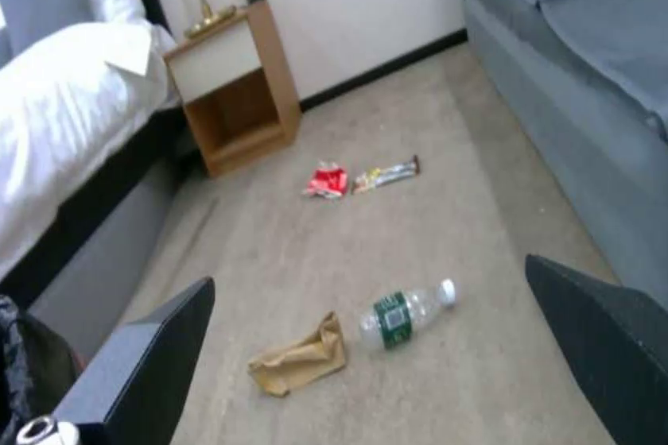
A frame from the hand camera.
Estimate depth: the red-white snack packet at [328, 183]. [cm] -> It's 123.8 cm away.
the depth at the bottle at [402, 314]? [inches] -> Estimated at 26.9 in.
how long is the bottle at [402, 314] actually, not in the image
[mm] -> I make the bottle at [402, 314] about 177 mm.
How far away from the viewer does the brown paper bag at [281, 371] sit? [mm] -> Looks like 725 mm.
